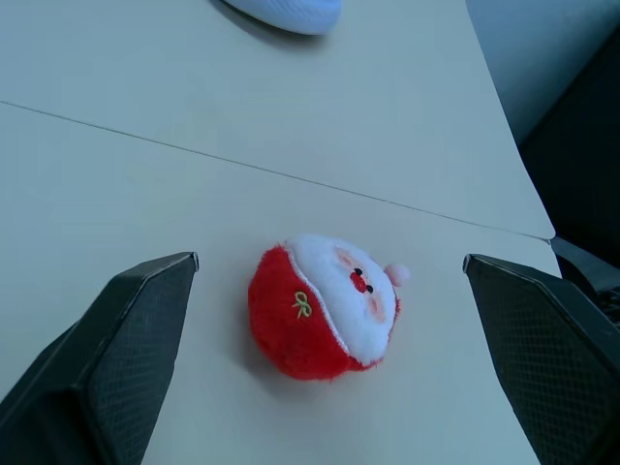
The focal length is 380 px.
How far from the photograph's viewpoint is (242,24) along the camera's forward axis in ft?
1.068

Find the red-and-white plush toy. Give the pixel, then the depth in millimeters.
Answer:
(325, 304), 155 millimeters

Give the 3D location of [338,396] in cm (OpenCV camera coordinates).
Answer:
(1.6, 7.5, 17.4)

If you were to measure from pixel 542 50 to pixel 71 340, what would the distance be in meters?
1.037

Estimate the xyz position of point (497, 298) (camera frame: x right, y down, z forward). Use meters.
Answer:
(0.044, 0.015, 0.087)

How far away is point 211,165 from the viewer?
9.40 inches

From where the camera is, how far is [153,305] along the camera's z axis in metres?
0.074

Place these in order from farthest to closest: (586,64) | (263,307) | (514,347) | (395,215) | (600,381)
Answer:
(586,64)
(395,215)
(263,307)
(514,347)
(600,381)

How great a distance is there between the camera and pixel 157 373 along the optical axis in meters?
0.076

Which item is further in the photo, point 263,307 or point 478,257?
point 263,307

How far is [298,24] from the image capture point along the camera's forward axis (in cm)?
30.6

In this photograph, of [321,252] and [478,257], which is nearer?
[478,257]

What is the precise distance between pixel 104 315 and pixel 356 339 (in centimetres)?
10.8

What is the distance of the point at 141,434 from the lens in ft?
0.226

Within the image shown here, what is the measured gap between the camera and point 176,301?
88 mm

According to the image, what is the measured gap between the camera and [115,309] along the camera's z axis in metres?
0.064

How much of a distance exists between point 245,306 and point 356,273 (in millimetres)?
59
